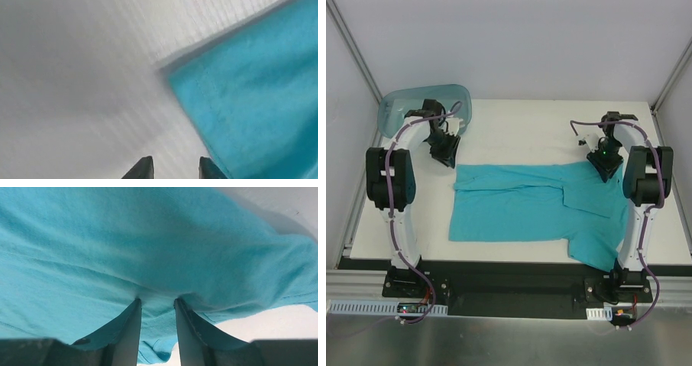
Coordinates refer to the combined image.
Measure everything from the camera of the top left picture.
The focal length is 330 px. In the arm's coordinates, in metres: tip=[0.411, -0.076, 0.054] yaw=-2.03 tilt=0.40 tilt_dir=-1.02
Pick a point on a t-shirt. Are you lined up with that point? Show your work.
T-shirt: at (311, 102)
Going straight down, the gripper lands at: (160, 121)
Error right in the image: about 0.088 m
Error up in the image: about 0.003 m
Image right, in the arm's axes = (cos(yaw), sin(yaw)) = (cos(-2.03), sin(-2.03)) = (-0.443, -0.896)
Image up, in the arm's axes = (-sin(yaw), cos(yaw)) = (0.896, -0.443)
Move = error right * image right + error up * image up = 0.088 * (-0.443, -0.896) + 0.003 * (0.896, -0.443) = (-0.036, -0.080) m
Goal = tip + move = (0.411, -0.076) + (-0.036, -0.080) = (0.375, -0.156) m
Distance to move = sqrt((-0.036)^2 + (-0.080)^2) = 0.088 m
Lined up (within 0.02 m)? 0.088 >= 0.02, so no
